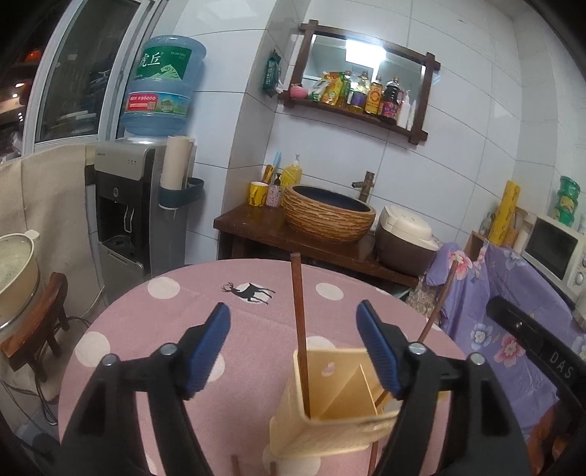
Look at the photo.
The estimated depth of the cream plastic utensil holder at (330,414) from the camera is 8 in.
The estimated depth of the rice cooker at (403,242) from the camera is 26 in.
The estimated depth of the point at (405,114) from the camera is 33 in.
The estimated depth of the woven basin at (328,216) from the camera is 29 in.
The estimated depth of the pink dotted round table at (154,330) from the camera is 12 in.
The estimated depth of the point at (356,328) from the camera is 17 in.
